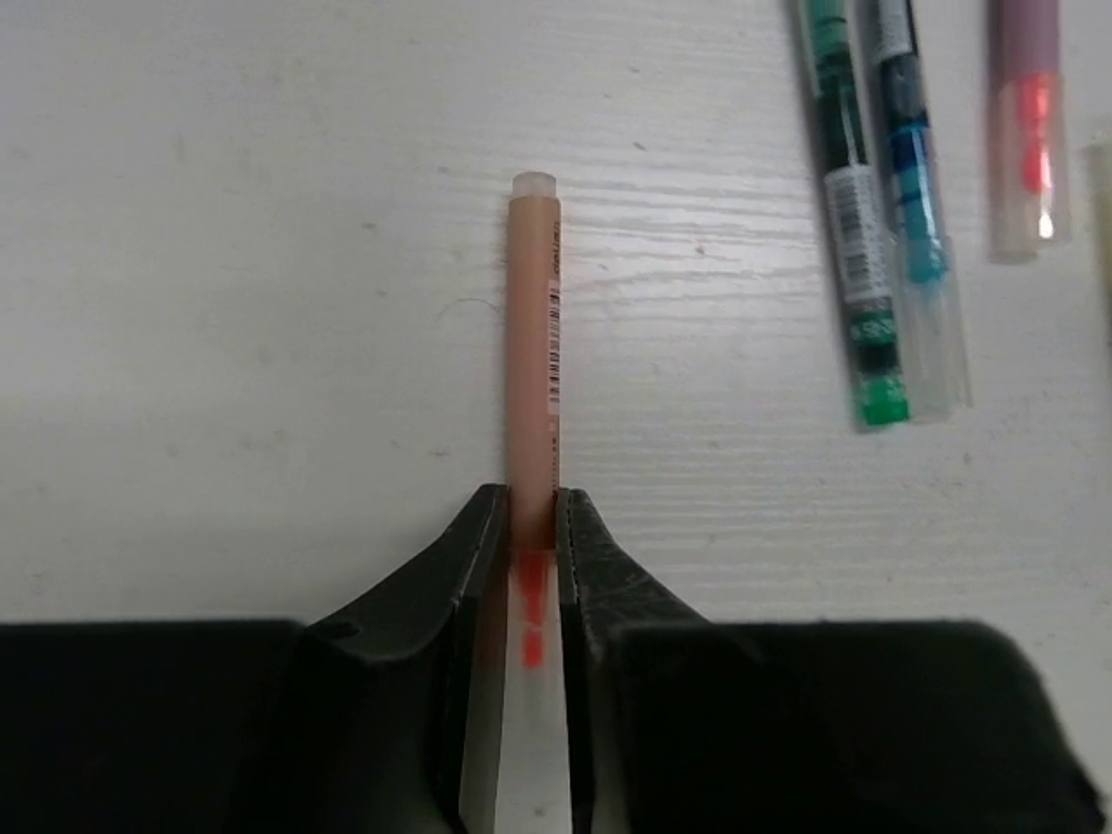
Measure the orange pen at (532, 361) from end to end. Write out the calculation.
Physical size: about 11.2 cm
Edge pixels: (530, 668), (534, 172)
Apparent size = sqrt((534 - 530)^2 + (668 - 172)^2) = 496 px
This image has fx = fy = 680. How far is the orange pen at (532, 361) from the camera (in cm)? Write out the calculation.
Distance = focal length * physical size / apparent size = 680 * 11.2 / 496 = 15.4 cm
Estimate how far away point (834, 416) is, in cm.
15.9
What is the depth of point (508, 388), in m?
0.15
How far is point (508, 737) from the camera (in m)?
0.15
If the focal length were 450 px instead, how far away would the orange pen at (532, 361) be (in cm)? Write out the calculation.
Distance = focal length * physical size / apparent size = 450 * 11.2 / 496 = 10.2 cm
